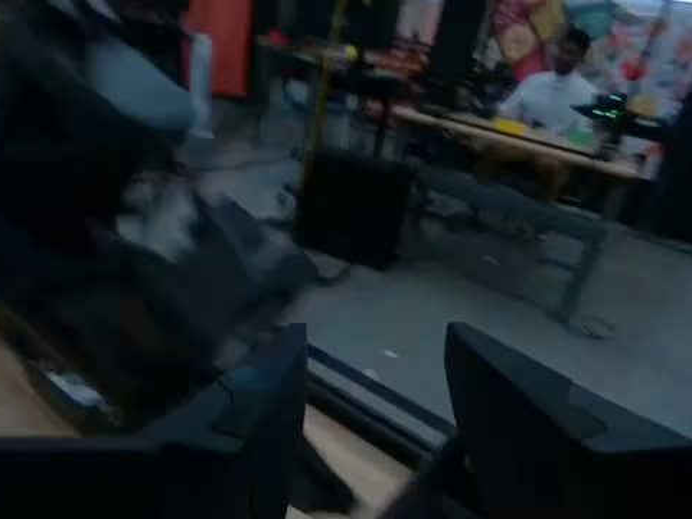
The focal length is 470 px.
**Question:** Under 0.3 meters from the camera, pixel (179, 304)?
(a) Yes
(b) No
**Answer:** a

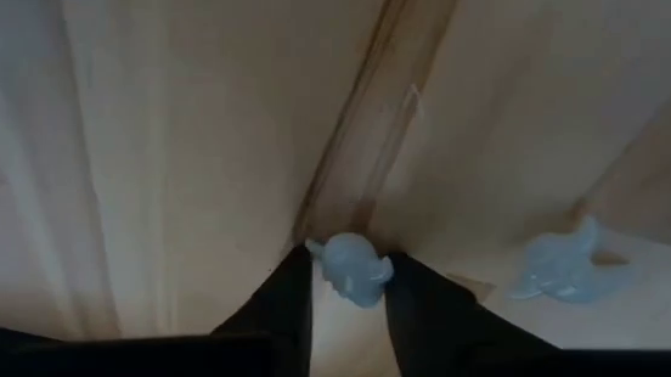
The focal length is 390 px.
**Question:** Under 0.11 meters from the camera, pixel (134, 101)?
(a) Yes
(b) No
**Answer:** a

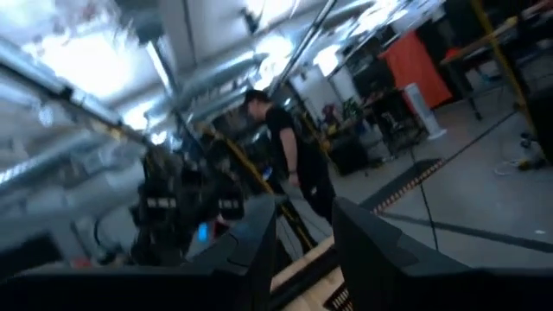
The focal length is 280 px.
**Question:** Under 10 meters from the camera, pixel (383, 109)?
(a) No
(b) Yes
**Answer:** b

